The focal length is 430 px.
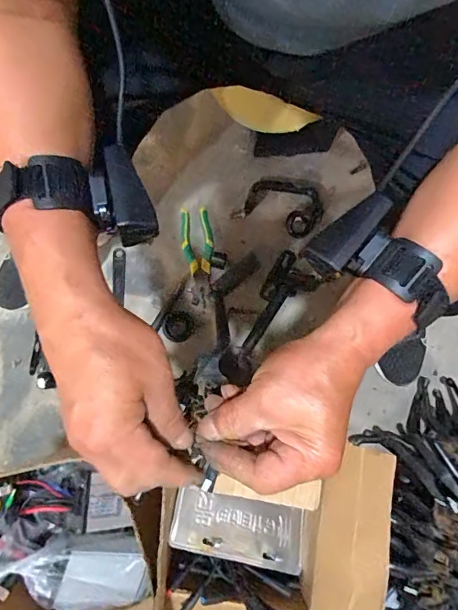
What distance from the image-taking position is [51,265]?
25.2 cm

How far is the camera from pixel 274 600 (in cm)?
46.3

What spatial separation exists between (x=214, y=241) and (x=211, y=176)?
0.141 m

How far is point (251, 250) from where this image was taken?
82.4cm

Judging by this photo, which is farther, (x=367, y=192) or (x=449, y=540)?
(x=367, y=192)

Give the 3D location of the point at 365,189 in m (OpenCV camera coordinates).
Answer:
(0.265, -0.225, 0.830)

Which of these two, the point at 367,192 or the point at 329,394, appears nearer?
the point at 329,394

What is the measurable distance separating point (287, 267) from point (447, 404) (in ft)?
1.226

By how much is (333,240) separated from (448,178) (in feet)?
0.289

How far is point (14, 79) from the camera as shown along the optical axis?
0.269m

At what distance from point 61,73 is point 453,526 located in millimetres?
688

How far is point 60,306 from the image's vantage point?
250 mm

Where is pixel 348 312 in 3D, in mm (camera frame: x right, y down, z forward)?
(81, 5, 291)

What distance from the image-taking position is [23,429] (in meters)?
0.752

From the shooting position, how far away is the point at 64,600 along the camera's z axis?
483mm

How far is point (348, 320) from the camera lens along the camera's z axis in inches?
11.30

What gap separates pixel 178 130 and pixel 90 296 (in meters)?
0.685

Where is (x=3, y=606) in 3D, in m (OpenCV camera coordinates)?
(-0.245, 0.327, 0.463)

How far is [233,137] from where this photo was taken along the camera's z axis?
86.3 centimetres

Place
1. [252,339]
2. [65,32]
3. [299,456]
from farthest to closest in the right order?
[252,339] > [65,32] > [299,456]

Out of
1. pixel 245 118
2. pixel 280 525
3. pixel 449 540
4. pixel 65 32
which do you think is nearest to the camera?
pixel 65 32

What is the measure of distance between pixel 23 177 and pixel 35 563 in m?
0.425

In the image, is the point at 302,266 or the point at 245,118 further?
the point at 302,266
